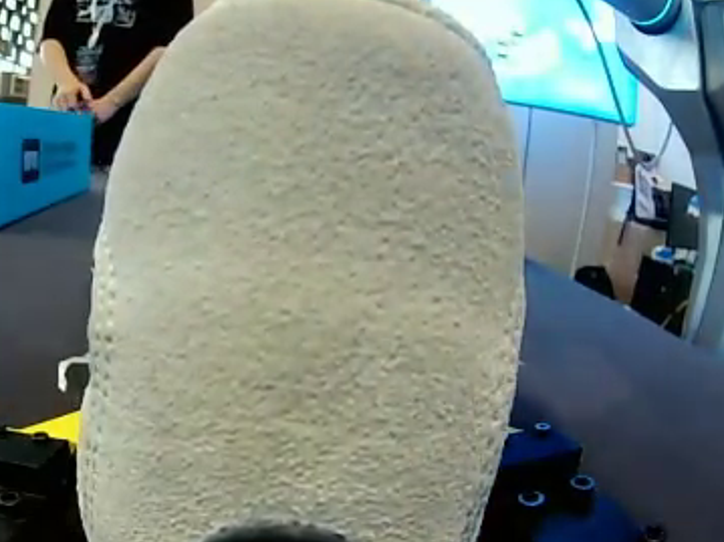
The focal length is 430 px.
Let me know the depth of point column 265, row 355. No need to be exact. 2 inches.
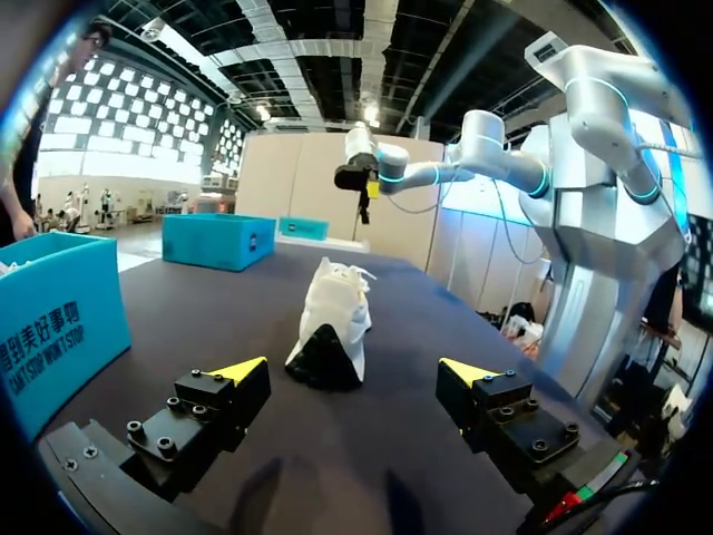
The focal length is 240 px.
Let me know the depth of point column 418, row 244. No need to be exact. 94 inches.
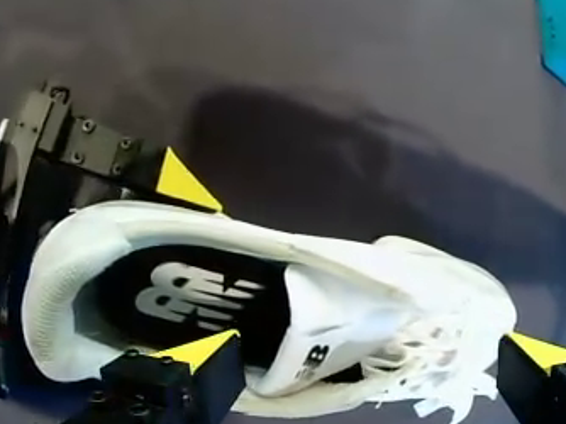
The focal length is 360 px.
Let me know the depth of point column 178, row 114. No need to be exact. 8 inches.
